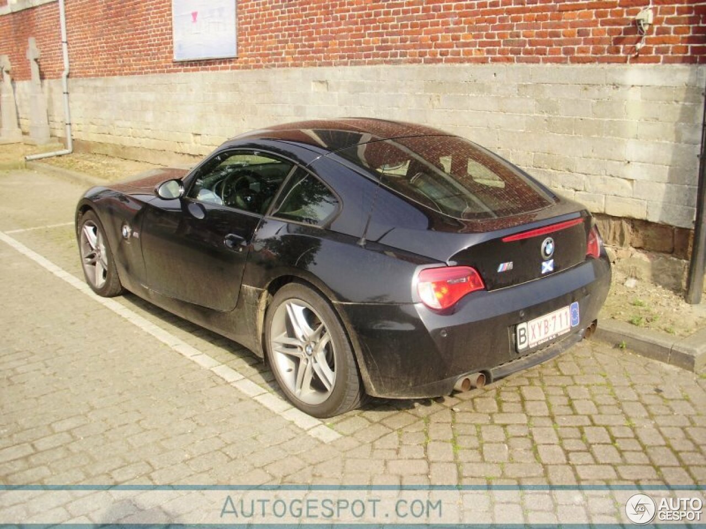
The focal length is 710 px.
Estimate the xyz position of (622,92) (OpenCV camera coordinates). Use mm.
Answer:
(2342, -1498, 6176)

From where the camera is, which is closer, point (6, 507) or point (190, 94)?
point (6, 507)

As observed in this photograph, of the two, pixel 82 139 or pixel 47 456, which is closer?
pixel 47 456

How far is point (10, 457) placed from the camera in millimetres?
3693

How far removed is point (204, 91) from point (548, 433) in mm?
9711

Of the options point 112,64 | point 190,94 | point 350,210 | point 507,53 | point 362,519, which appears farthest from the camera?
point 112,64

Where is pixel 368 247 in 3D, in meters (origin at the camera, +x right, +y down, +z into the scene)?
(0.08, -0.09, 3.74)

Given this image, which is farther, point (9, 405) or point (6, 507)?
point (9, 405)

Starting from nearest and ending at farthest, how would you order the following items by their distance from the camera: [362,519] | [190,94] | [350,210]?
1. [362,519]
2. [350,210]
3. [190,94]

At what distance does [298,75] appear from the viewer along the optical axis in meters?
9.93

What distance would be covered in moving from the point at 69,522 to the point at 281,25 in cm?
838

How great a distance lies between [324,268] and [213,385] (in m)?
1.28

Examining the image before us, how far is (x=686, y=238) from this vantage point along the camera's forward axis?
5.96 metres

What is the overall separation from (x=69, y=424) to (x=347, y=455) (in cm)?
162

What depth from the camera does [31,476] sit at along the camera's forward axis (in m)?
3.52

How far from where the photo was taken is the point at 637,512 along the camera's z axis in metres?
3.19

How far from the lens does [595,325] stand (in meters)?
4.35

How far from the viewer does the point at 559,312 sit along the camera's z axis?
3.94 metres

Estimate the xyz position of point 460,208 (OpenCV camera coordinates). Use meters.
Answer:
(0.59, -0.31, 3.90)

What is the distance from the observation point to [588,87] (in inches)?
253

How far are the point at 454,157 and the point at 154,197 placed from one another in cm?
233

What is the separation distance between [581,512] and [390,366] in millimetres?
1109

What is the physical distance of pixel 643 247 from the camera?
6.31 metres
